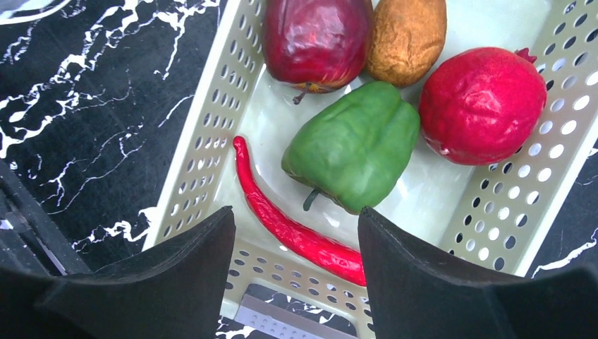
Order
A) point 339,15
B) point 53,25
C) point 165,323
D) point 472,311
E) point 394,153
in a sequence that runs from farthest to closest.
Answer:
point 53,25, point 394,153, point 339,15, point 165,323, point 472,311

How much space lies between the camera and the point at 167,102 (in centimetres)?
25.1

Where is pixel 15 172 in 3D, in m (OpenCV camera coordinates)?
(-0.247, 0.000, 0.262)

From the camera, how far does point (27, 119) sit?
256 millimetres

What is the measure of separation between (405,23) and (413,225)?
153 mm

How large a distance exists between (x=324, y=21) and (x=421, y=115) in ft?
0.29

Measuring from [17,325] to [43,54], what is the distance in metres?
0.30

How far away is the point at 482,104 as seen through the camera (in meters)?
0.18

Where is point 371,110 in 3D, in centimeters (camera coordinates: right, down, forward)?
(4.5, -3.8, 18.9)

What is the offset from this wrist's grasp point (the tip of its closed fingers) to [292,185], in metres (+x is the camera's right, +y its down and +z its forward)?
(0.002, -0.007, 0.103)

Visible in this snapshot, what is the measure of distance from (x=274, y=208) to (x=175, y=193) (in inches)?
3.30

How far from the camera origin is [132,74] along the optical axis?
0.25 m

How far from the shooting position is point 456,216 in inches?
9.59

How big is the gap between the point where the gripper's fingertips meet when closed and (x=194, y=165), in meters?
0.07

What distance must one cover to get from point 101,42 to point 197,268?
24.2 centimetres

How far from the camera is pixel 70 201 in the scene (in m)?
0.26

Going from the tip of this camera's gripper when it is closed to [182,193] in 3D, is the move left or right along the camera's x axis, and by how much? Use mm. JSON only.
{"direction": "left", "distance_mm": 65}

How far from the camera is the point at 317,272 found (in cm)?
25.5

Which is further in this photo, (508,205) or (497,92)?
(508,205)

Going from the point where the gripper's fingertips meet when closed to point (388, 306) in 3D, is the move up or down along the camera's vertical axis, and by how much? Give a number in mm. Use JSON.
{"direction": "down", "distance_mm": 25}

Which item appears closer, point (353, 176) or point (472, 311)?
point (472, 311)

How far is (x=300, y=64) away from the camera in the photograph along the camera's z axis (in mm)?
176

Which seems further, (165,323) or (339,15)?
(339,15)

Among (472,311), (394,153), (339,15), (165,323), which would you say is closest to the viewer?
(472,311)

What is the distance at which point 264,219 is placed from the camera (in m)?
0.24

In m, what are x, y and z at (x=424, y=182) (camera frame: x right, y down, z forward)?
(0.102, 0.008, 0.249)

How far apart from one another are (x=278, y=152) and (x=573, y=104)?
19.4cm
